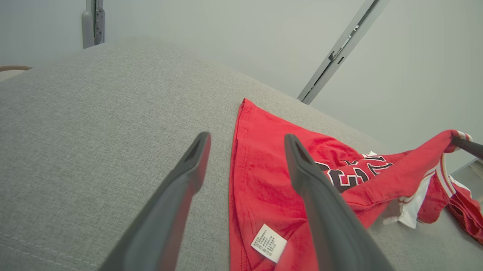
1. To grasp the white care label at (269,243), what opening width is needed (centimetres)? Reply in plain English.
The white care label at (269,243) is approximately 3.2 centimetres in width.
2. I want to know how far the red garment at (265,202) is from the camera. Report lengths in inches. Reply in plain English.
In camera coordinates, the red garment at (265,202) has a depth of 8.8 inches.
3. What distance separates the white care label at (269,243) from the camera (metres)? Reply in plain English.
The camera is separated from the white care label at (269,243) by 0.197 metres.
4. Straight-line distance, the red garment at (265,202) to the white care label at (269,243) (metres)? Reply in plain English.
As the crow flies, the red garment at (265,202) to the white care label at (269,243) is 0.044 metres.
